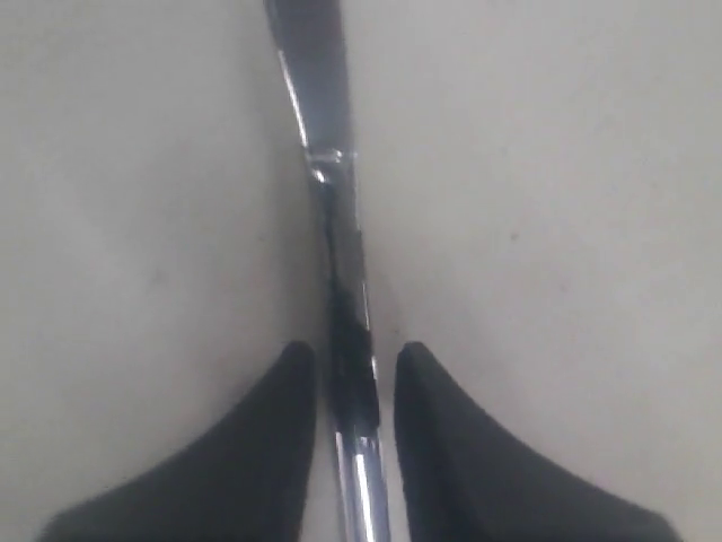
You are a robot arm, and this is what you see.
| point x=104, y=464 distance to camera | 11.6 cm |
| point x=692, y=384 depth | 14.0 cm |
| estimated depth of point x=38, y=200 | 11.1 cm |
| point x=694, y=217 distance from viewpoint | 13.6 cm |
